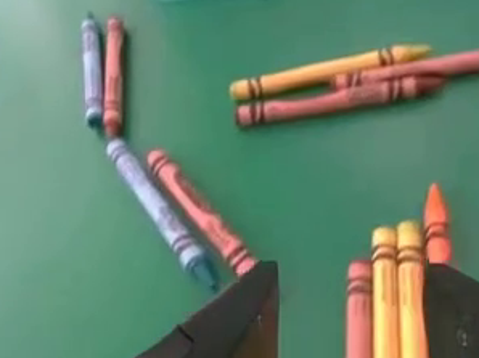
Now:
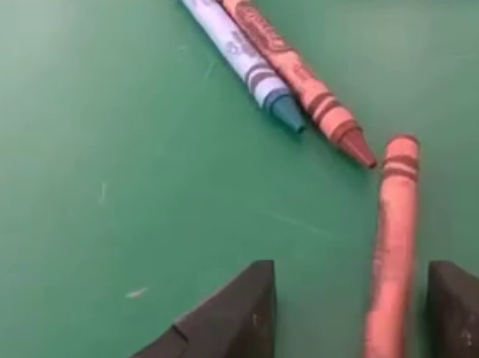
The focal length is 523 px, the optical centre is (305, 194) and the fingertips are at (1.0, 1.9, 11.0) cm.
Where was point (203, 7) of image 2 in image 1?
[138, 187]
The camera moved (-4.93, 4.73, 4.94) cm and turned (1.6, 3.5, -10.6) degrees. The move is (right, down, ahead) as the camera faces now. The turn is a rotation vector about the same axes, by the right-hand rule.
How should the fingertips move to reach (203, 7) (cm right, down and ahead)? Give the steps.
In image 1: (138, 187)
Lens distortion: small
Without the rotation = (138, 187) rotated by (-1.6, -3.5, 10.6) degrees = (105, 167)
Parallax in y = 167 - 7 = 160 px
Pixels from centre = 167 - 194 = -27 px
Depth = (focal length * move down - pixels from centre * move ahead) / parallax = (523 * 4.73 - (-27) * 4.94) / 160 = (2473.79 - (-133.38)) / 160 = 2607.17 / 160 = 16.3 cm
Right of the camera = (x - centre x) * depth / focal length = (203 - 305) * 16.3 / 523 = -3.2 cm
Down from the camera = (y - centre y) * depth / focal length = (7 - 194) * 16.3 / 523 = -5.8 cm
Offset = (right, down, depth) - fingertips = (-3.2, -5.8, 16.3) - (1.0, 1.9, 11.0) = (-4.2, -7.7, 5.3) cm
If I closed now, would that point be between the fingertips? no
